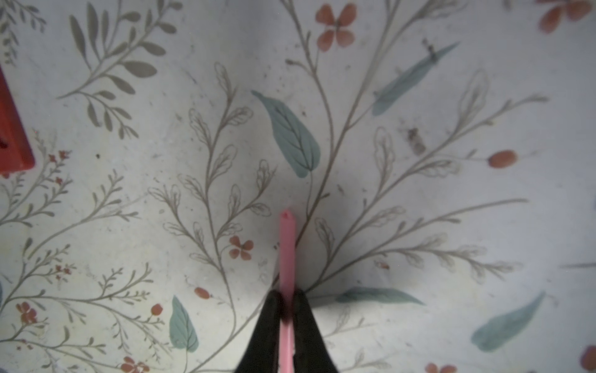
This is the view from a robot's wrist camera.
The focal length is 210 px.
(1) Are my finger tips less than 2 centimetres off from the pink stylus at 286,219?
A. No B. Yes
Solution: A
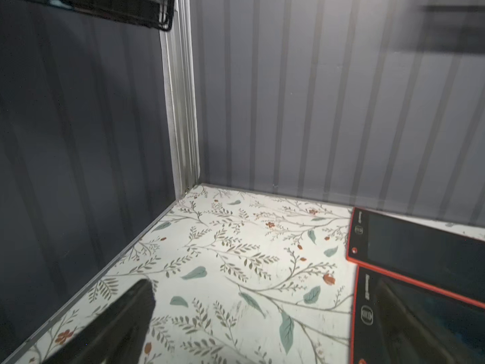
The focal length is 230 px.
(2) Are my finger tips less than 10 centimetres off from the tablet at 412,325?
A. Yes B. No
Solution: A
